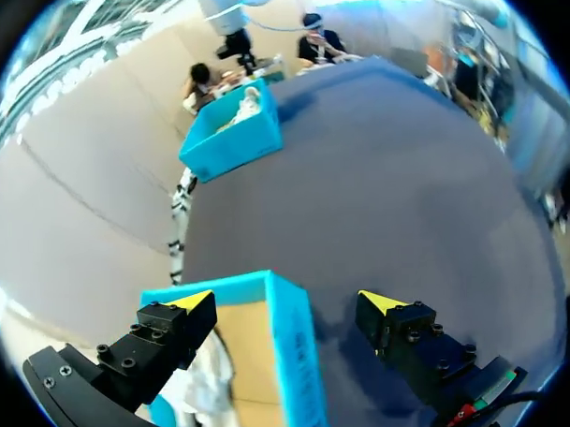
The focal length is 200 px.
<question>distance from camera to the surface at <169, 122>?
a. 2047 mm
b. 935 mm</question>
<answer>a</answer>
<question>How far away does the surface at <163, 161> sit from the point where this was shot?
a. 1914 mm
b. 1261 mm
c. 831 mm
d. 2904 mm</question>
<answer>a</answer>
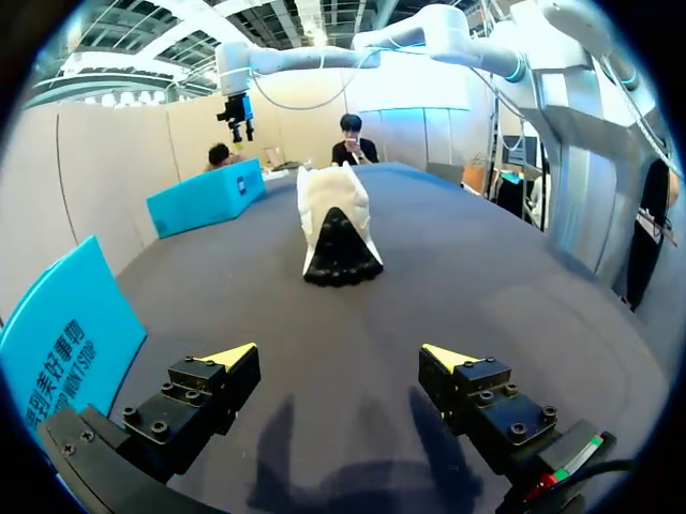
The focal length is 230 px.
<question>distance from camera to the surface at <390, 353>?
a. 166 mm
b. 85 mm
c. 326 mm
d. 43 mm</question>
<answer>a</answer>
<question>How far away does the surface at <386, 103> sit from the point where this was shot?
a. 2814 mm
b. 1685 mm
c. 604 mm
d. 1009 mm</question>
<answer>b</answer>
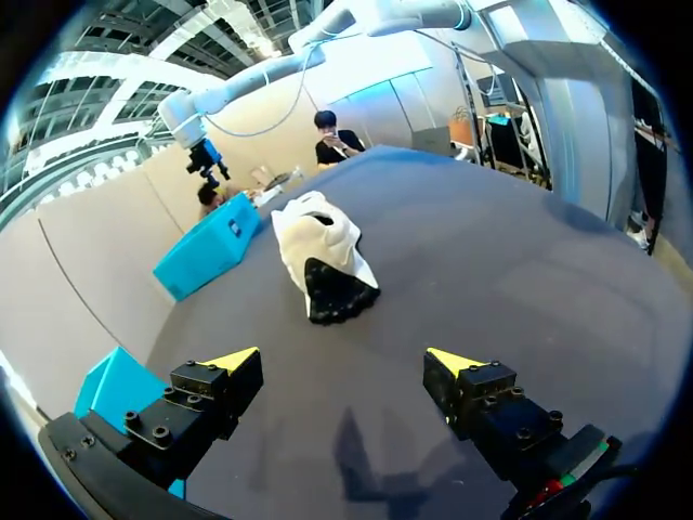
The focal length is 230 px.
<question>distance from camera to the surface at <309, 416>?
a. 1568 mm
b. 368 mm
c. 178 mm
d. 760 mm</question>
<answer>c</answer>
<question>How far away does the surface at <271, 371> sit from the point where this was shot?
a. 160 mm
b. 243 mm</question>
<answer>b</answer>
